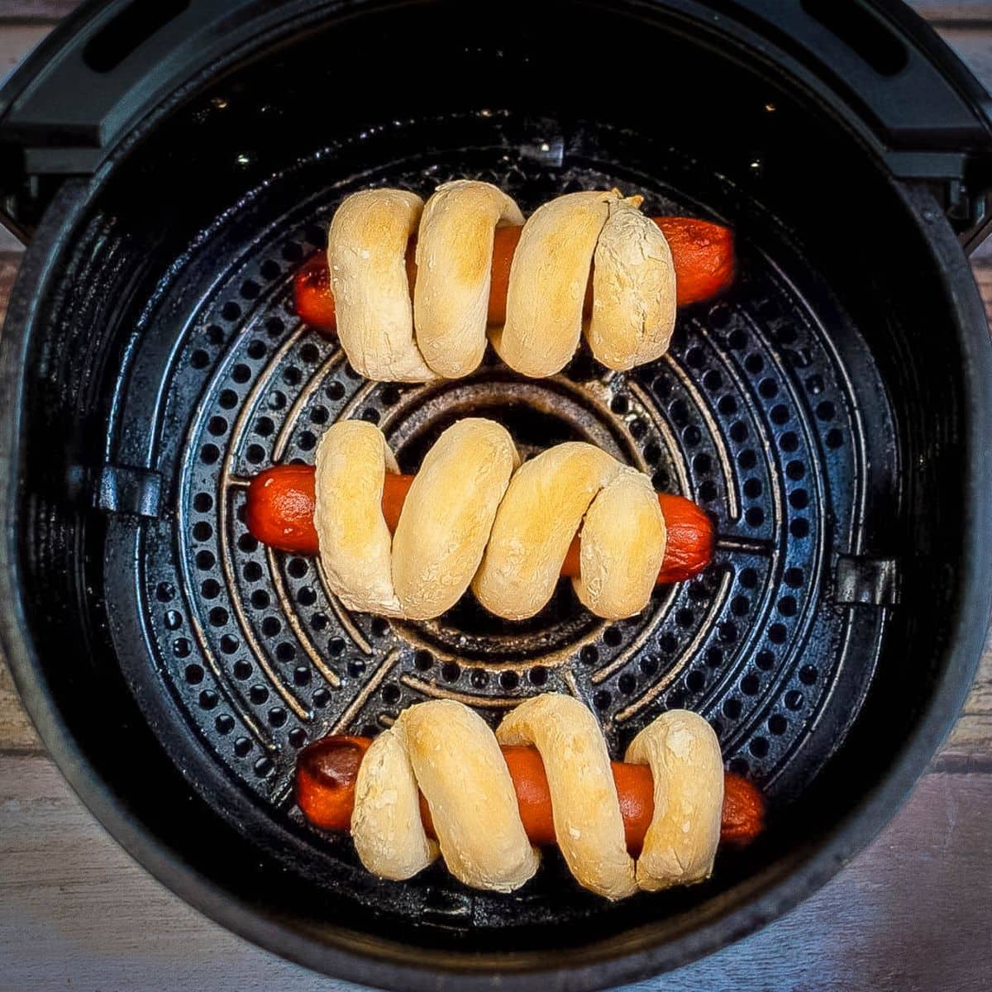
How much is the distance from the perforated basket base at <664, 421> to the surface at <850, 422>?
[1] 1.0 cm
[2] 5.1 cm
[3] 2.9 cm
[4] 1.7 cm
Answer:
[2] 5.1 cm
Is the surface at <850, 422> more than 20 cm from where the picture was taken?
[1] No
[2] Yes
Answer:
[2] Yes
how far away is the perforated basket base from the camera in this shot
[1] 7.1 cm
[2] 12.8 cm
[3] 41.0 cm
[4] 22.9 cm
Answer:
[3] 41.0 cm
Quick one: the surface at <227, 560> nearer the lens than the surface at <89, 200>?
[1] Yes
[2] No
Answer:
[2] No
What's the distance to the hot dog at <301, 536> from the camera position?
[1] 23.8 cm
[2] 38.3 cm
Answer:
[2] 38.3 cm
What is the distance between the camera and the golden brown dough at <574, 792>?
[1] 24.4 cm
[2] 16.7 cm
[3] 35.8 cm
[4] 52.4 cm
Answer:
[3] 35.8 cm
How far off is the surface at <55, 490> from whoever took this picture?
[1] 18.5 cm
[2] 36.4 cm
[3] 9.4 cm
[4] 4.8 cm
Answer:
[2] 36.4 cm
